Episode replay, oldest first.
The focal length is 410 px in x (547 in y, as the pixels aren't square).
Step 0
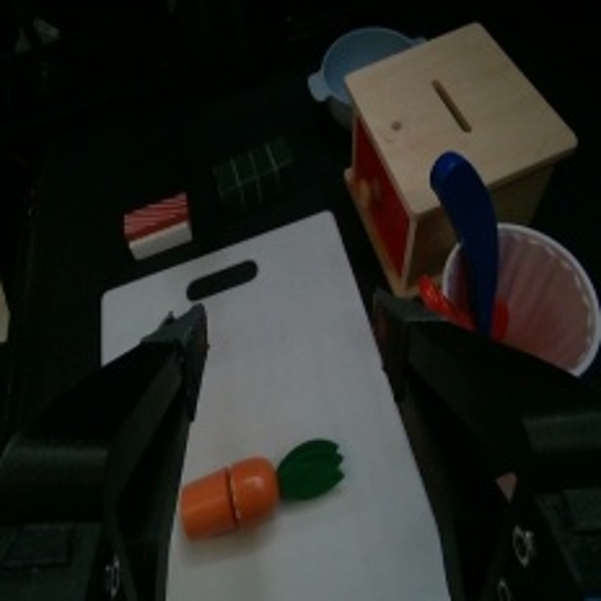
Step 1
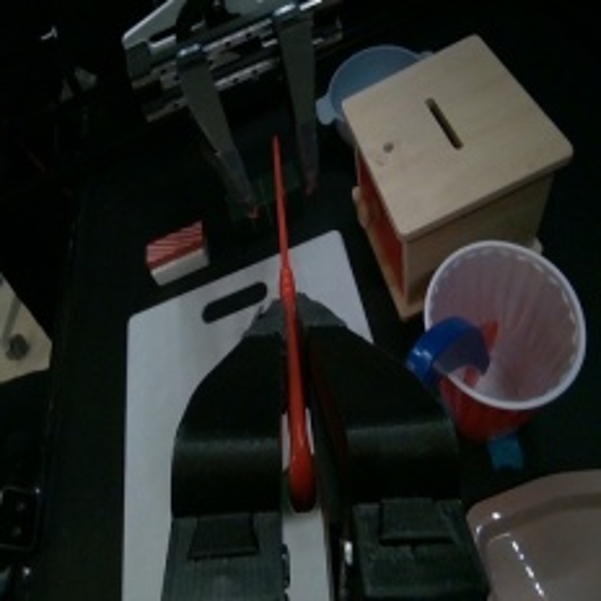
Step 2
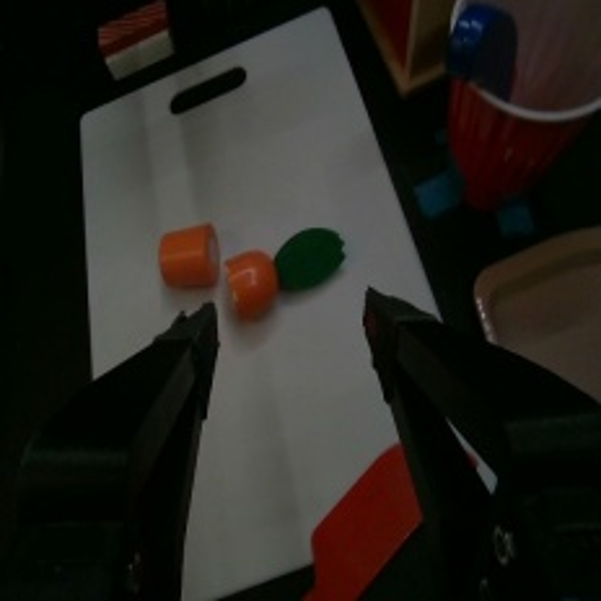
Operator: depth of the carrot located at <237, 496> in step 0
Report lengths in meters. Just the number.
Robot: 0.32
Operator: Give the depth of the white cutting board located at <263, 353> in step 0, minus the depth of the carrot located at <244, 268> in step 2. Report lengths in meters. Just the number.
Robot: 0.11
